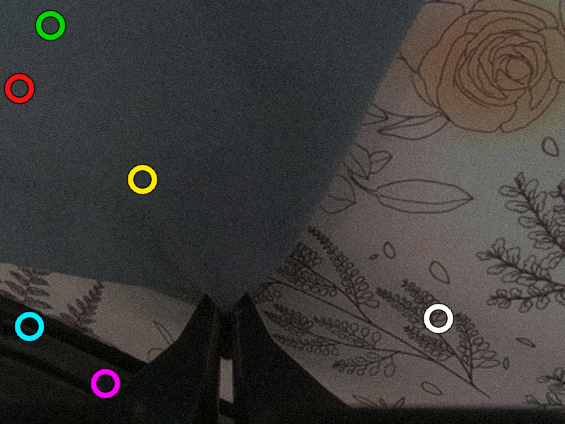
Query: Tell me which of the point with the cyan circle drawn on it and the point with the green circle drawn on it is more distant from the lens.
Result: The point with the cyan circle drawn on it
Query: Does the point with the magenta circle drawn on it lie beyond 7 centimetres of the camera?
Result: Yes
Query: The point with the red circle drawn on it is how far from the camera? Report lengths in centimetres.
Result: About 12.5 centimetres
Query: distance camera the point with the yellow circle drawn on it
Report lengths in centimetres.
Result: About 13.1 centimetres
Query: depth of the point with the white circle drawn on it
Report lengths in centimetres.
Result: About 14.5 centimetres
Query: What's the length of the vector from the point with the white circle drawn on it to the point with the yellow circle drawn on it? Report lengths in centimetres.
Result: About 8.0 centimetres
